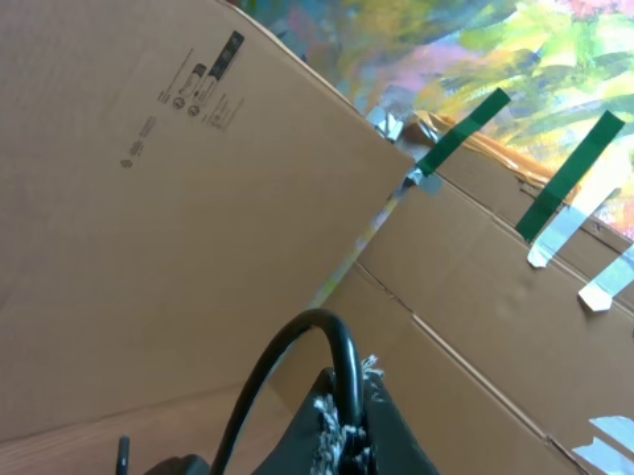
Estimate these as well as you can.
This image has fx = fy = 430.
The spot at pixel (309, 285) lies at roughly one hundred nine centimetres from the camera.
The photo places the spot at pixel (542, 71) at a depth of ninety-three centimetres.
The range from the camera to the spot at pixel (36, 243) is fifty-six centimetres.
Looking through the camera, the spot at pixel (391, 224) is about one hundred nine centimetres away.
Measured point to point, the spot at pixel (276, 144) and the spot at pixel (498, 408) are seventy-one centimetres apart.
